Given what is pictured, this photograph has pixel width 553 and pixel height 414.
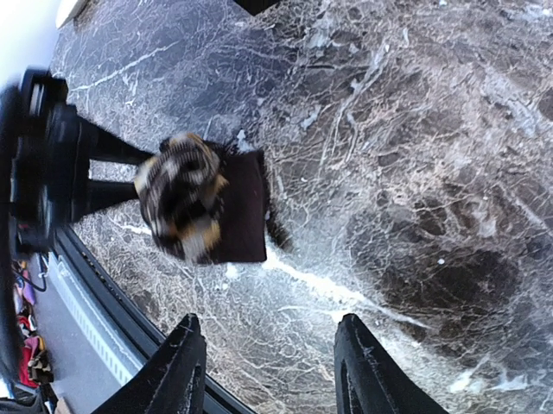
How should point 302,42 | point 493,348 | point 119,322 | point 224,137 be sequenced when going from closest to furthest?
point 493,348 < point 302,42 < point 224,137 < point 119,322

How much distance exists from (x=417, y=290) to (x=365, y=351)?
76 mm

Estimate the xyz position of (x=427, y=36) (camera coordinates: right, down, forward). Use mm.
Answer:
(83, -89, 122)

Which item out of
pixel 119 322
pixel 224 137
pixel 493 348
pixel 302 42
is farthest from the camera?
pixel 119 322

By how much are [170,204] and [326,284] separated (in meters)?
0.09

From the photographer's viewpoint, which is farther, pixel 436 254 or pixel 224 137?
pixel 224 137

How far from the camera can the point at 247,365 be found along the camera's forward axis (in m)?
0.18

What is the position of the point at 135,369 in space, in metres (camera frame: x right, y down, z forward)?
(-0.136, 0.167, 0.248)

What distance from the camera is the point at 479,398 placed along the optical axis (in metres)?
0.10

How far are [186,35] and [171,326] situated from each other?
0.813 ft

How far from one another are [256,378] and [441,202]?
15.6 cm

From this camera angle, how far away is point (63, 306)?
1.193ft

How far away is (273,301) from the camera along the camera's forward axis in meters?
0.17

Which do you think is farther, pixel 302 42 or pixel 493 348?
pixel 302 42

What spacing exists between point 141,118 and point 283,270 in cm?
19.2

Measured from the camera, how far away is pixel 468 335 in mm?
110

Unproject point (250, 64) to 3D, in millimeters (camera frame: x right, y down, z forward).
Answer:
(-12, -95, 183)

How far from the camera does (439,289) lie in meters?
0.12

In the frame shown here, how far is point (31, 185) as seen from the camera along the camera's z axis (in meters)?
0.11

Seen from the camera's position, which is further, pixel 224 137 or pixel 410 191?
pixel 224 137

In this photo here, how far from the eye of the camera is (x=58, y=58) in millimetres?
464

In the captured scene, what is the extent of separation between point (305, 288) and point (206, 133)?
0.12 metres

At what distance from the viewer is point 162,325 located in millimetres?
227
